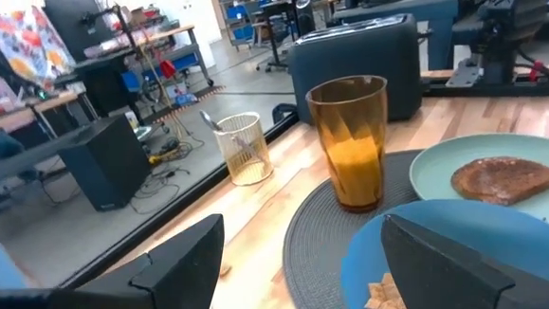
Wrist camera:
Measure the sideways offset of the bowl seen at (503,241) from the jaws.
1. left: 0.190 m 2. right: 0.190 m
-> 2
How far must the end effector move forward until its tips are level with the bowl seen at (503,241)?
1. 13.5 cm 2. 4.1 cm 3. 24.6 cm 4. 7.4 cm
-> 1
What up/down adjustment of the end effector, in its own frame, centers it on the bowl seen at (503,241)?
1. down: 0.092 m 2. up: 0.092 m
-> 1
